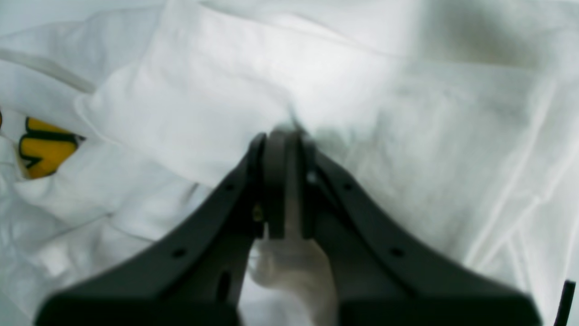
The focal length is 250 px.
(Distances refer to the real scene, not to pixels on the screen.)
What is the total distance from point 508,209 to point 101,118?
0.20 meters

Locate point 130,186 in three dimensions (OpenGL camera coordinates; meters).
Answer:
(-0.086, -0.013, -0.136)

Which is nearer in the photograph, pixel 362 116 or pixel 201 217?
pixel 201 217

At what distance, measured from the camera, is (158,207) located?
0.430ft

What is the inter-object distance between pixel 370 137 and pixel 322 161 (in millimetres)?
36

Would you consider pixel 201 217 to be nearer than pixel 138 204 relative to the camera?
Yes

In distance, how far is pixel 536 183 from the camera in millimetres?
103

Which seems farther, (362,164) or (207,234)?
(362,164)

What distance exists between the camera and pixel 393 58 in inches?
4.80

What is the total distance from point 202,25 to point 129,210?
0.10m

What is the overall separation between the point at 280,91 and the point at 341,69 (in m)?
0.03

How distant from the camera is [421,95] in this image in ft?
0.38

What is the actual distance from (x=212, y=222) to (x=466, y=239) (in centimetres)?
10.1

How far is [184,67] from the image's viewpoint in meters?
0.13

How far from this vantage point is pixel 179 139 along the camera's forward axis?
0.13 metres

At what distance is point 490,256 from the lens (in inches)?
4.11

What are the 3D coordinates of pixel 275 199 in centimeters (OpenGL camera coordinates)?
(-0.5, -1.3, -9.1)

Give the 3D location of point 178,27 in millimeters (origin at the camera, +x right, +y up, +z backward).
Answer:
(-58, 71, -130)

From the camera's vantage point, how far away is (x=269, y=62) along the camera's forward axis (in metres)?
0.12

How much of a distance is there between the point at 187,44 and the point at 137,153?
64 mm

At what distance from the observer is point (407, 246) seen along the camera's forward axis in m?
0.06
